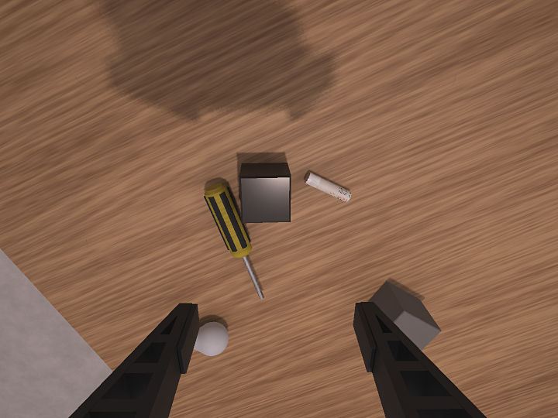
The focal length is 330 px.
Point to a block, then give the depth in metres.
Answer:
[407,313], 0.308 metres

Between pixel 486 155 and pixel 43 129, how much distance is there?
38.7 centimetres

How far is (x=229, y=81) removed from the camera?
0.267m

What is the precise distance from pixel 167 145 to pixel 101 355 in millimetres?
259

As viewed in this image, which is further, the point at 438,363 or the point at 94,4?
the point at 438,363

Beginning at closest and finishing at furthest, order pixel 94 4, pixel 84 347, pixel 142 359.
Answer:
pixel 142 359 < pixel 94 4 < pixel 84 347

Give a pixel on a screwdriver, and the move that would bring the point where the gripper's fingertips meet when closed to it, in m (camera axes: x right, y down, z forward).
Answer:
(231, 226), offset (-0.041, -0.024, 0.169)

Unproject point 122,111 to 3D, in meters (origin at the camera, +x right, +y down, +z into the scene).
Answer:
(-0.129, -0.080, 0.272)

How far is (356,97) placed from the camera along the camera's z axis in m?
0.277

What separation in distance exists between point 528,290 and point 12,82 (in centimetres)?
53.3

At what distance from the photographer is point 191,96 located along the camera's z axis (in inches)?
10.62

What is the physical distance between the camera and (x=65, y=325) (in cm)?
111.9

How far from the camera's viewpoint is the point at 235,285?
344 millimetres

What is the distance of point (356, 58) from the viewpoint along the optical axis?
0.265m

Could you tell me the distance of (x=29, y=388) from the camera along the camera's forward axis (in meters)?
1.223

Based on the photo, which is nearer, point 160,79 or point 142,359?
point 142,359

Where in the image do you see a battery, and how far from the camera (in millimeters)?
(328, 186), 296 millimeters

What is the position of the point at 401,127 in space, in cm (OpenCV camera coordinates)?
(10.7, -7.1, 28.9)

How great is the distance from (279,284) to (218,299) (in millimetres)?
67

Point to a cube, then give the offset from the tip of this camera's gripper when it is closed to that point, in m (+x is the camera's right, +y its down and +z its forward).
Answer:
(265,193), offset (-0.010, -0.052, 0.138)

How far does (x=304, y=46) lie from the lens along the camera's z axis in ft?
0.851

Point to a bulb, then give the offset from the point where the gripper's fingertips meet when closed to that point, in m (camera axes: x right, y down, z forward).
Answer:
(211, 339), offset (-0.067, 0.092, 0.209)
